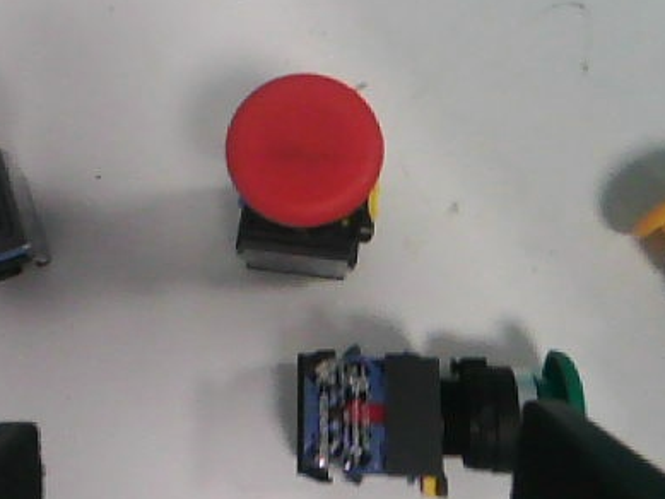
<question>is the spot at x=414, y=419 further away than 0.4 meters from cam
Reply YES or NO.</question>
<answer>NO</answer>
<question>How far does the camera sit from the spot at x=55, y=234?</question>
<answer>about 0.271 meters</answer>
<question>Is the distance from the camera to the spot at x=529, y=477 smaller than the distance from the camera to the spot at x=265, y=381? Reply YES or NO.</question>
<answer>YES</answer>
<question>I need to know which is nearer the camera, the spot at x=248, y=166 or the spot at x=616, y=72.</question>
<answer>the spot at x=248, y=166</answer>
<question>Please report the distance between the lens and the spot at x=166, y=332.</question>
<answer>about 0.263 meters</answer>
